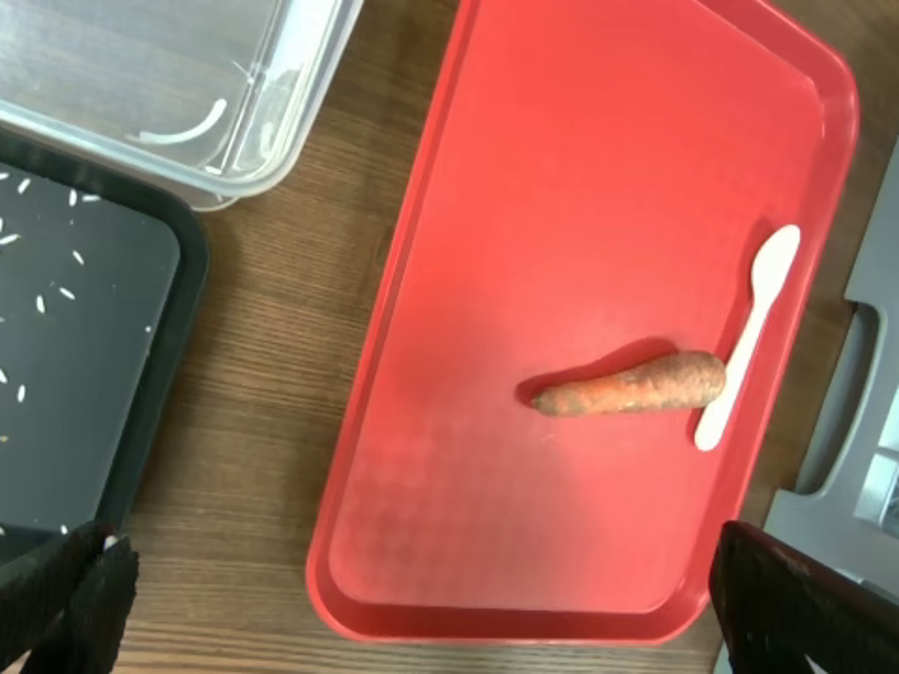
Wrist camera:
Operator: If a right-to-left scan line sweeps across the photo, does it pass the gripper after or before the orange carrot? Return JSON.
Robot: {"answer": "after"}
Operator: Which side of the image centre is crowded by the red tray located at column 643, row 124, left or right? Return JSON.
Robot: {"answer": "right"}
